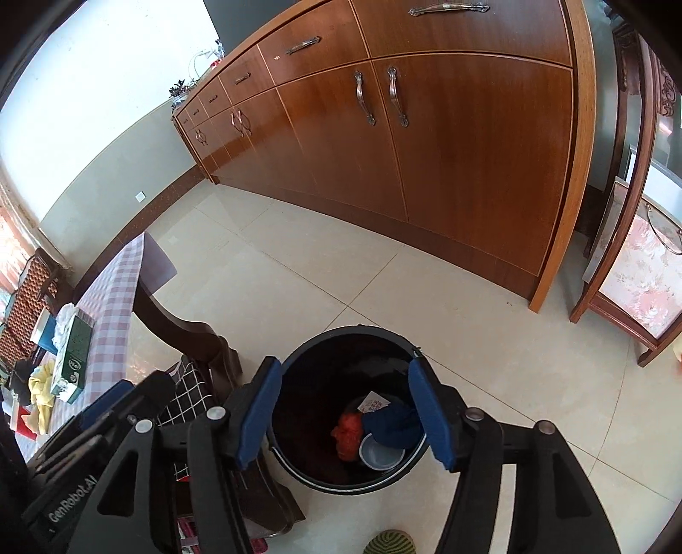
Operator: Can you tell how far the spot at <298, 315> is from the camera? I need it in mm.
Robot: 768 mm
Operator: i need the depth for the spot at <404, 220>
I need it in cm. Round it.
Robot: 71 cm
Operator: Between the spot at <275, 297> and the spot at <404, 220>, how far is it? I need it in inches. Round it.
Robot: 19 in
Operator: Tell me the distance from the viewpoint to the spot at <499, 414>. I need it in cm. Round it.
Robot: 44 cm
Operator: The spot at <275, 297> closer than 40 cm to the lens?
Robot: No
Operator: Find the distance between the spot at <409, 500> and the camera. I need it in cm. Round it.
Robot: 39 cm
